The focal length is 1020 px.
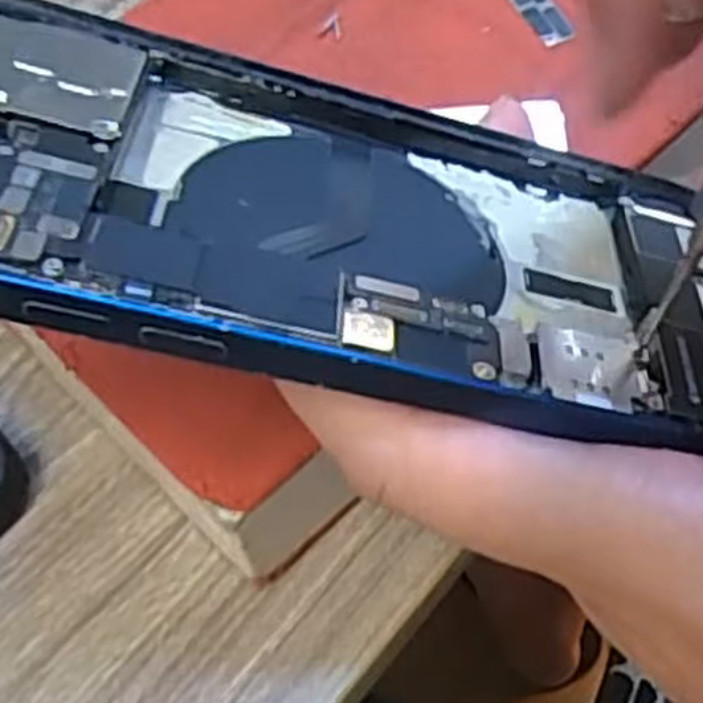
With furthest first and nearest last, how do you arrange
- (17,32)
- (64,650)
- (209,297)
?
(64,650)
(17,32)
(209,297)

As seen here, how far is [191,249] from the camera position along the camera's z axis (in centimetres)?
14.8

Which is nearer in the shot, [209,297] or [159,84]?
[209,297]

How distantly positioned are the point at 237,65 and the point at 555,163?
61 mm

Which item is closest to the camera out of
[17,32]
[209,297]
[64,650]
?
[209,297]

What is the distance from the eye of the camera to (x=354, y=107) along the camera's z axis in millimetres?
188

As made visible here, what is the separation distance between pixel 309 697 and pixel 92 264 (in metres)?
0.11

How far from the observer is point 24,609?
22.1cm

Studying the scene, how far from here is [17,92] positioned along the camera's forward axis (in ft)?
0.54

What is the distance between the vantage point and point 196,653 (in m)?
0.21

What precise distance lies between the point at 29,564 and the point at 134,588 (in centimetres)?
2.3

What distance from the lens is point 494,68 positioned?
23.7 centimetres

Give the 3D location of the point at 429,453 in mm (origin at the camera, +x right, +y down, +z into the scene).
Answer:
(11, 15, 146)

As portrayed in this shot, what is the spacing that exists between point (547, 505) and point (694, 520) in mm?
20

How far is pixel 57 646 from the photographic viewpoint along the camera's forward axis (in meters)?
0.22

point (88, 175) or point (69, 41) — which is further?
point (69, 41)

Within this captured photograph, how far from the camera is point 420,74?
23.8cm

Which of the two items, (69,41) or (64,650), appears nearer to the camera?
(69,41)

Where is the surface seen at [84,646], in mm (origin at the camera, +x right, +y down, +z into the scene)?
(-54, 61, 216)

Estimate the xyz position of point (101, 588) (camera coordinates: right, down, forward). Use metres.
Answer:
(-0.052, 0.050, 0.222)

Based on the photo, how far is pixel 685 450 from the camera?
0.475ft

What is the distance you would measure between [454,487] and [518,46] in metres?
0.13

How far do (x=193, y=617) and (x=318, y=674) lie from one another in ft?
0.10
